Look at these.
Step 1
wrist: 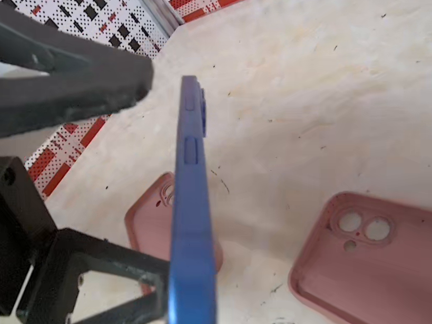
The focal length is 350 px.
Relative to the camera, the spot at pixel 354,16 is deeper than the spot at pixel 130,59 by 29.1 centimetres.
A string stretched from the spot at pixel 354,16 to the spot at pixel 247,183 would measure 20.6 centimetres.
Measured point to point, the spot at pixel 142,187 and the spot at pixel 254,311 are 23.0 centimetres apart.
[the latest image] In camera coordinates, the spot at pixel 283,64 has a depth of 40.8 centimetres.
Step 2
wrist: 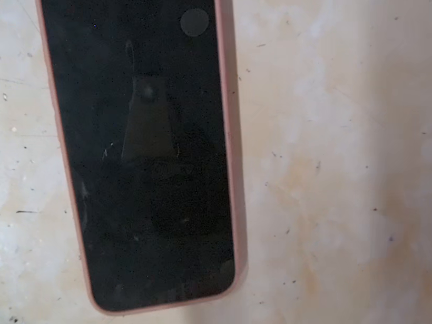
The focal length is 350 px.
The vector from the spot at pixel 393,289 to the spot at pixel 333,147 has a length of 8.6 centimetres.
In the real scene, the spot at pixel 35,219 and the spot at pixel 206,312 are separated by 9.7 centimetres, point to point.
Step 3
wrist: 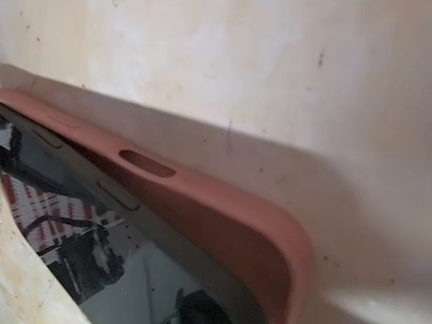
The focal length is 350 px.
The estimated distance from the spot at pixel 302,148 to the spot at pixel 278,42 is 2.2 centimetres.
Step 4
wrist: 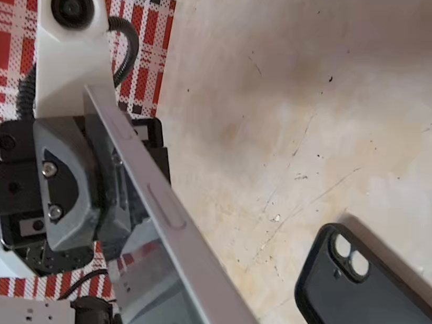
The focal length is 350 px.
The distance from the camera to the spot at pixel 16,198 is 19.3 centimetres.
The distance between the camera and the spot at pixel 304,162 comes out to 30.8 centimetres.
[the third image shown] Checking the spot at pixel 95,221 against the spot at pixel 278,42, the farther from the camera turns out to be the spot at pixel 95,221.
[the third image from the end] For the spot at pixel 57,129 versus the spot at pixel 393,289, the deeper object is the spot at pixel 393,289.
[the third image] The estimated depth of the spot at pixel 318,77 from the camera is 7.3 centimetres.
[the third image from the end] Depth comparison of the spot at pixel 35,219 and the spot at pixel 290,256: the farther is the spot at pixel 290,256.
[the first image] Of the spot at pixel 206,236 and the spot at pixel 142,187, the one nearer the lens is the spot at pixel 206,236.
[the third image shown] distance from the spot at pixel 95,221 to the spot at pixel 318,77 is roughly 6.9 centimetres
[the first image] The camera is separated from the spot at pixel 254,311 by 23.3 centimetres.
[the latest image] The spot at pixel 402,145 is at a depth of 22.9 centimetres.
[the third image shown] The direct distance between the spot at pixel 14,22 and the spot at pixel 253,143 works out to 10.3 centimetres.
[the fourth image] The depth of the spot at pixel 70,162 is 15.0 centimetres.
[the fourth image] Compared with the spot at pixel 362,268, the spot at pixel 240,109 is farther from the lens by 18.1 centimetres.
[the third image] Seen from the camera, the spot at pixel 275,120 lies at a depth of 8.1 centimetres.
